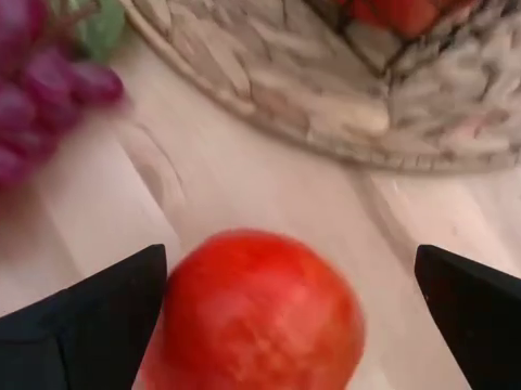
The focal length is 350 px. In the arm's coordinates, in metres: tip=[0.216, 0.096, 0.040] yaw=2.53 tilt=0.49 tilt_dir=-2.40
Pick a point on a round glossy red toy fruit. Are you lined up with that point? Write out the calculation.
Round glossy red toy fruit: at (262, 326)
Spot straight below the gripper: (271, 251)
Offset right in the picture ≈ -0.011 m
Offset up in the picture ≈ -0.019 m
Picture right, in the arm's axes = (cos(yaw), sin(yaw)) = (cos(2.53), sin(2.53)) = (-0.819, 0.574)
Picture up, in the arm's axes = (-sin(yaw), cos(yaw)) = (-0.574, -0.819)
Move = offset right × picture right + offset up × picture up = -0.011 × (-0.819, 0.574) + (-0.019) × (-0.574, -0.819) = (0.020, 0.009) m
New position = tip + move = (0.216, 0.096) + (0.020, 0.009) = (0.236, 0.105) m
Distance to move = √(0.020² + 0.009²) = 0.022 m
Lined up (within 0.02 m)? 0.022 ≥ 0.02, so no
